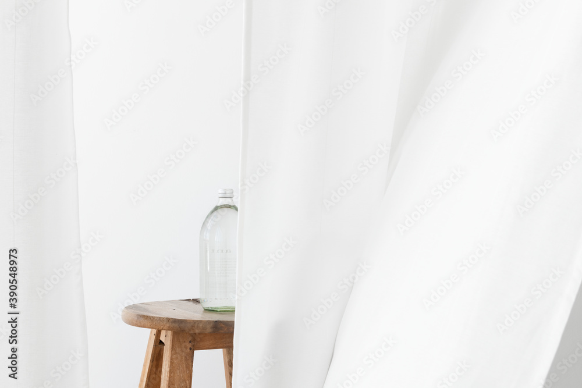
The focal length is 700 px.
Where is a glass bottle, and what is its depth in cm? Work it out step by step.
Pixel: (219, 255)
Edge pixels: (215, 310), (223, 188)
Span in pixels = √((223 - 215)² + (310 - 188)²) = 122 px
True span ≈ 29.0 cm
Distance from the camera = focal length × true span / span in pixels = 700 × 29.0 / 122 = 166.4 cm
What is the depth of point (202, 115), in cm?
222.0
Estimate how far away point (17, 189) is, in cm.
110.4
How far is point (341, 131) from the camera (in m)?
1.258
